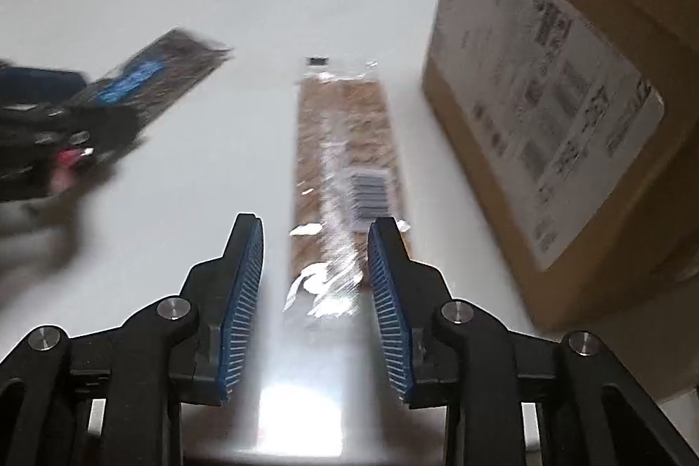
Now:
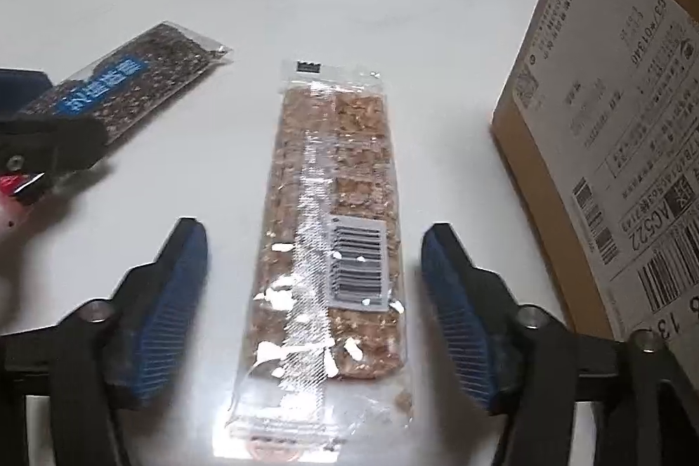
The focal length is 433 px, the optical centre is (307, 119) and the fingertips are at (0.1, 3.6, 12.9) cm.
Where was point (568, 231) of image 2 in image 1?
[472, 142]
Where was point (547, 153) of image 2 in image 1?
[454, 87]
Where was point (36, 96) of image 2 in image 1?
[77, 91]
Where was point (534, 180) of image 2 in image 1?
[449, 109]
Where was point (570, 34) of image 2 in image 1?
out of view
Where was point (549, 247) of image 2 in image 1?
[464, 159]
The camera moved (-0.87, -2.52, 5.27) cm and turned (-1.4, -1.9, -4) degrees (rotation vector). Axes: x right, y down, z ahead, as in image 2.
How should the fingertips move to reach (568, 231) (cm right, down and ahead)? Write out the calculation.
In image 1: (472, 142)
Lens distortion: too large to triangulate
Estimated depth ≈ 11.9 cm
Right of the camera ≈ 8.5 cm
Down from the camera ≈ 3.7 cm
From the fingertips = (right, down, depth) - fingertips = (8.5, 3.7, 11.9) - (0.1, 3.6, 12.9) = (8.4, 0.1, -1.0) cm
Between the fingers? no
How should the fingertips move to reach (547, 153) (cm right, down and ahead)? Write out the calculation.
In image 1: (454, 87)
Lens distortion: too large to triangulate
Estimated depth ≈ 13.4 cm
Right of the camera ≈ 8.4 cm
Down from the camera ≈ 1.2 cm
From the fingertips = (right, down, depth) - fingertips = (8.4, 1.2, 13.4) - (0.1, 3.6, 12.9) = (8.3, -2.4, 0.5) cm
Between the fingers? no
